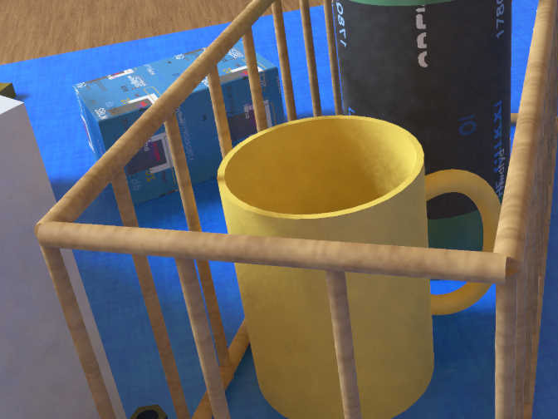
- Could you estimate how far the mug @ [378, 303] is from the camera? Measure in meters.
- 0.340 metres.
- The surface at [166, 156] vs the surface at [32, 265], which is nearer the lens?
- The surface at [32, 265].
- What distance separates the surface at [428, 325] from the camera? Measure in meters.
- 0.375 metres.
